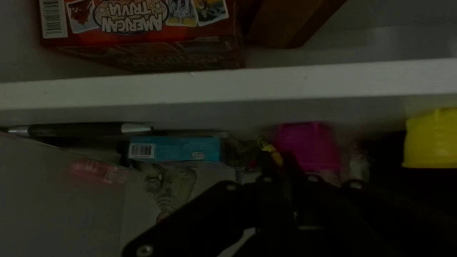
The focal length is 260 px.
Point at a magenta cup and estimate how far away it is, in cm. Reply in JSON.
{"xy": [309, 144], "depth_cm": 19.8}
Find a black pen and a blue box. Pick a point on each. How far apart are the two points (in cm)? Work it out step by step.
Black pen: at (79, 129), depth ≈ 22.2 cm
Blue box: at (175, 148), depth ≈ 23.5 cm
Offset across the image ≈ 8.1 cm
Depth offset = 23.5 − 22.2 = 1.3 cm
Total distance = √(offset across the image² + depth offset²) = √(8.1² + 1.3²) = 8.2 cm
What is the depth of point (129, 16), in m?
0.34
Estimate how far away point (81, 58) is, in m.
0.41
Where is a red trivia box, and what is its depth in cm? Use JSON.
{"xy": [142, 32], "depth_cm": 34.1}
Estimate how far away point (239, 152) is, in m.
0.29
